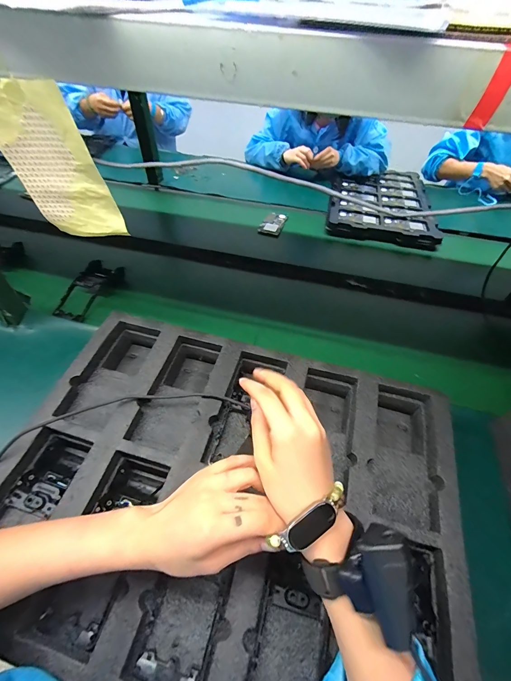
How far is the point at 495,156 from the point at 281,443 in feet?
4.552

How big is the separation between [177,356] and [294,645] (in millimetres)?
413

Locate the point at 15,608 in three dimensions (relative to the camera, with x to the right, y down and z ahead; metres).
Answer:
(-0.256, 0.287, 0.321)

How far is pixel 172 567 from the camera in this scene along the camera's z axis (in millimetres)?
254

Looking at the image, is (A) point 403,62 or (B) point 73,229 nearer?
(A) point 403,62

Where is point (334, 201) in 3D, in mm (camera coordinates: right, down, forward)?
(257, -454, 979)

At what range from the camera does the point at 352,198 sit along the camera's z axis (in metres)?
1.021

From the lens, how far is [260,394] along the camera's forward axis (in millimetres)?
289

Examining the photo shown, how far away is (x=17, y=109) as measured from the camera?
0.329m

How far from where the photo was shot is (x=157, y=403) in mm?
480

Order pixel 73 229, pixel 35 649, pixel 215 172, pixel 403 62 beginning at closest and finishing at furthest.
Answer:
pixel 403 62 → pixel 35 649 → pixel 73 229 → pixel 215 172

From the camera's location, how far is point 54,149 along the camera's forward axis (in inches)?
14.19

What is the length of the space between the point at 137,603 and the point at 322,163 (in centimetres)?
125.1

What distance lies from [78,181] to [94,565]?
43.1 cm

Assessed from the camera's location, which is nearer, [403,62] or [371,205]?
[403,62]

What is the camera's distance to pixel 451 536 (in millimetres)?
362

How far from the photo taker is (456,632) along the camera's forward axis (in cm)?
31.2

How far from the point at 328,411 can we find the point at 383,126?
1.148 metres

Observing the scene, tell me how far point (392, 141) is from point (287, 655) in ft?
4.788

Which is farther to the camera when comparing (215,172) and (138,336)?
(215,172)

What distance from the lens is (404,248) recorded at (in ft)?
2.966

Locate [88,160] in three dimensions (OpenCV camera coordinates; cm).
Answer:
(-19.8, -21.3, 35.5)

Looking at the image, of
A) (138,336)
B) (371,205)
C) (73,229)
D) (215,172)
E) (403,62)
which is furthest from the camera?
(215,172)
